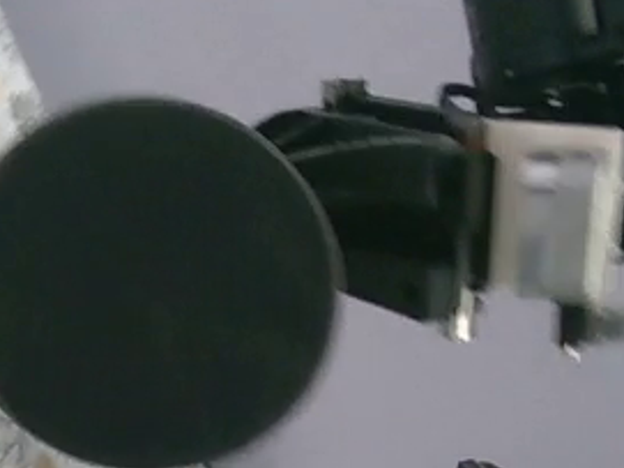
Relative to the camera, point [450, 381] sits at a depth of 77.7 cm.
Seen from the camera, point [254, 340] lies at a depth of 28.5 cm.
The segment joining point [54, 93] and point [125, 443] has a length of 51.9 cm.
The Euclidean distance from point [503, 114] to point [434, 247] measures 9.9 cm.
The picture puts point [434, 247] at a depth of 35.4 cm.
